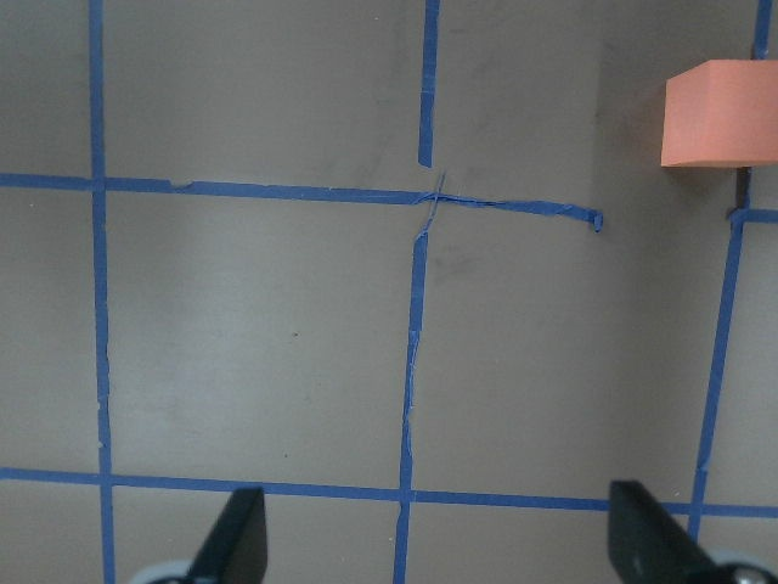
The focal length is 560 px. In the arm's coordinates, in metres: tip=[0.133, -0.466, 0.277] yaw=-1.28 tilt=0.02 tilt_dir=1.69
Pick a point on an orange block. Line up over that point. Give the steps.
Orange block: pixel (722, 102)
Going straight down, the gripper lands at: (416, 332)
Gap right in the image: about 0.195 m
Gap up in the image: about 0.153 m
Image right, in the arm's axes = (cos(yaw), sin(yaw)) = (cos(-1.28), sin(-1.28)) = (0.287, -0.958)
Image up, in the arm's axes = (-sin(yaw), cos(yaw)) = (0.958, 0.287)
Move = gap right * image right + gap up * image up = 0.195 * (0.287, -0.958) + 0.153 * (0.958, 0.287) = (0.203, -0.143) m
Goal = tip + move = (0.133, -0.466) + (0.203, -0.143) = (0.336, -0.609) m
Length of the move = sqrt(0.203^2 + (-0.143)^2) = 0.248 m
Lined up before the move (within 0.02 m)? 0.248 >= 0.02, so no
